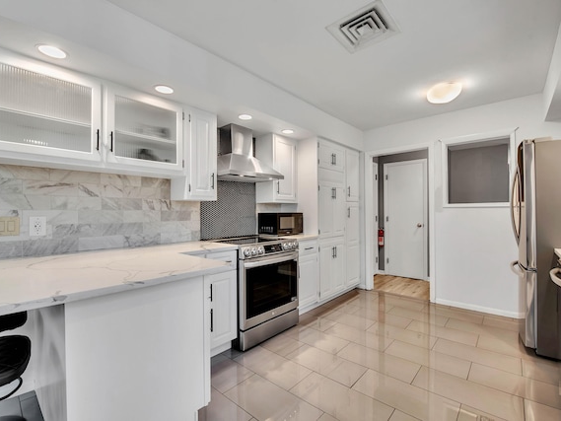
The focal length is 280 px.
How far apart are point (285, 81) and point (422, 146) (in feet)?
7.01

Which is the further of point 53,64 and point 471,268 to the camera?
point 471,268

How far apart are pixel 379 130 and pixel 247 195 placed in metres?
2.27

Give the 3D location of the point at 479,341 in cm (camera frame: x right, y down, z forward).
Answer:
(183, 120, 250)

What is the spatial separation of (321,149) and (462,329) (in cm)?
251

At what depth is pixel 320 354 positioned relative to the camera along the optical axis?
2321mm

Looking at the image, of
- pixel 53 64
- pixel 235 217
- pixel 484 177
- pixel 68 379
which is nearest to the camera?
pixel 68 379

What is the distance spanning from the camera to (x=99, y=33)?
1.62 metres

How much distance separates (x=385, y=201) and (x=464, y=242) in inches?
72.5

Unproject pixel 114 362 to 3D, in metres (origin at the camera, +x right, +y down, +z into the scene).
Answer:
(-0.71, 0.65, 1.20)

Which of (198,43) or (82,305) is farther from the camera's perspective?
(198,43)

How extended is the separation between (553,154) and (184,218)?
3150 mm

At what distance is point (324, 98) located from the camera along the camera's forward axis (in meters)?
3.06

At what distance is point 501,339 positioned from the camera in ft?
8.29

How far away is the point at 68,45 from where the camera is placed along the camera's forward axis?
1549 mm

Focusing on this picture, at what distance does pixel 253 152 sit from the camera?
3.42 m

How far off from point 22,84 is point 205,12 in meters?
1.17

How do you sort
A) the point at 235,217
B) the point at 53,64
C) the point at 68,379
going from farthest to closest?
the point at 235,217, the point at 53,64, the point at 68,379

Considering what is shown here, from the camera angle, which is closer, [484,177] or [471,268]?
[471,268]

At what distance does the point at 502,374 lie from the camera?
1.99 m

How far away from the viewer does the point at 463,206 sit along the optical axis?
3339mm

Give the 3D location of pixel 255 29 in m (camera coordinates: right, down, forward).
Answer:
(-0.17, -1.26, 1.91)

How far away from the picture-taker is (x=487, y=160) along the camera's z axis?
3.97 m
